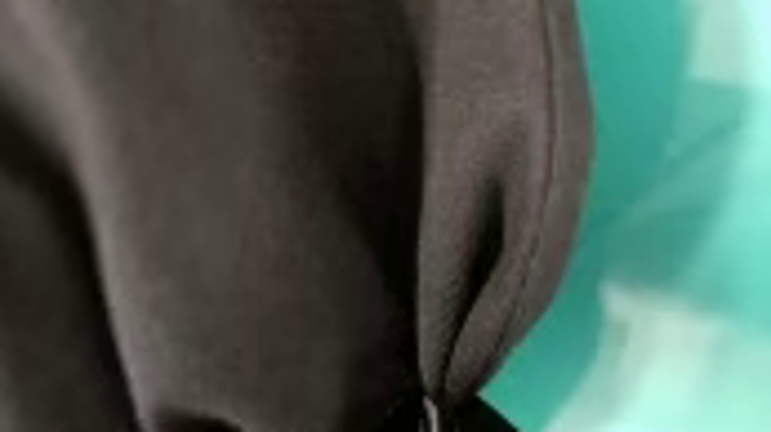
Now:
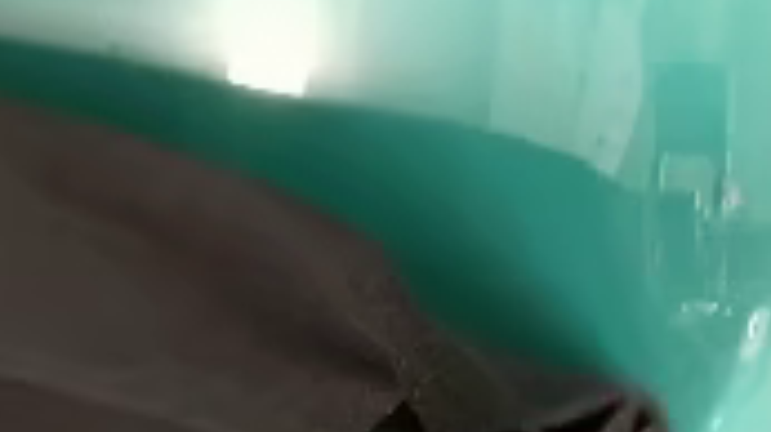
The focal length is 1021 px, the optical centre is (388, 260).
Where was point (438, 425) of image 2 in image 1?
on the gripper
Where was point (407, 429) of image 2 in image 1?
on the gripper
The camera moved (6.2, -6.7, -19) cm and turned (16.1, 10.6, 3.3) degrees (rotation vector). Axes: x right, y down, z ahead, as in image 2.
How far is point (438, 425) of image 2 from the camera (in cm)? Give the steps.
In image 1: it moves with the camera, so can't triangulate
Estimated depth: about 15.0 cm
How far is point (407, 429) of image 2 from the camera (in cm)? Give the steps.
In image 1: it moves with the camera, so can't triangulate
Estimated depth: about 14.8 cm
